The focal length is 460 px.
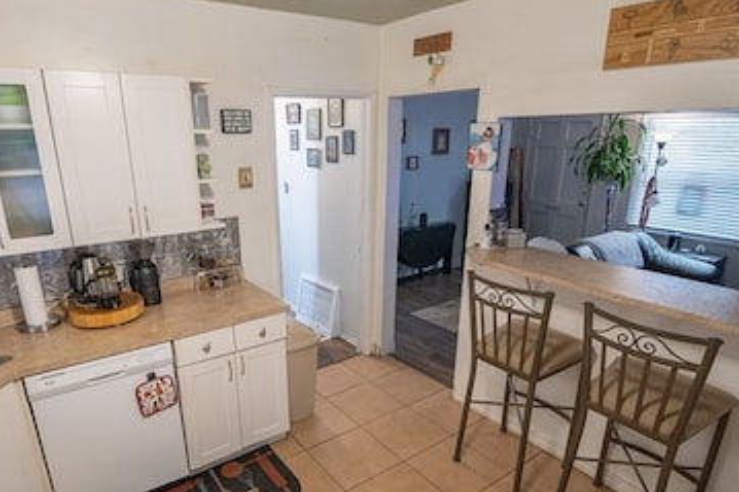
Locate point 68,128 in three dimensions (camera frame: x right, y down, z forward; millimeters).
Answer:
(-1332, -500, 1957)

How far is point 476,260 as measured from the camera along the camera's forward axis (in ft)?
8.68

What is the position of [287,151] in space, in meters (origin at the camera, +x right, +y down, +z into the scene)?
(-0.78, -0.82, 4.22)

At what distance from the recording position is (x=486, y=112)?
278 centimetres

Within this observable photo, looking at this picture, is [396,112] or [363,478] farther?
[396,112]

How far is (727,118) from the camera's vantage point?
4491 mm

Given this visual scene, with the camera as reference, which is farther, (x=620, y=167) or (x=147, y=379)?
(x=620, y=167)

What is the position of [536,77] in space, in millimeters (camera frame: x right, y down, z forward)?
(829, -835, 2549)

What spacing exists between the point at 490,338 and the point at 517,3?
173cm

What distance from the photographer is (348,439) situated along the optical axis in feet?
8.79

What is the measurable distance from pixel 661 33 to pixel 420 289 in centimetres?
378

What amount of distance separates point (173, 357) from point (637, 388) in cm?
204

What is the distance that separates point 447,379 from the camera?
3.44 metres

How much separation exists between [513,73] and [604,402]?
1721mm

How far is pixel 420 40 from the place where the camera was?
121 inches

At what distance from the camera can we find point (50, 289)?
2.20m

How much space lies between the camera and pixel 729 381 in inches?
79.6

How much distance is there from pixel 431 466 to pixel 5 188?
8.21ft

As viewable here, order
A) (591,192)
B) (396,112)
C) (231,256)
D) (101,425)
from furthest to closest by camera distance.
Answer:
(591,192)
(396,112)
(231,256)
(101,425)

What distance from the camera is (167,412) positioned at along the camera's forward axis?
6.75 ft

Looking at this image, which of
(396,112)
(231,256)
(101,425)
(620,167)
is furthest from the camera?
(620,167)

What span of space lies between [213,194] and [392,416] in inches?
71.4

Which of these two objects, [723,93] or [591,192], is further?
[591,192]
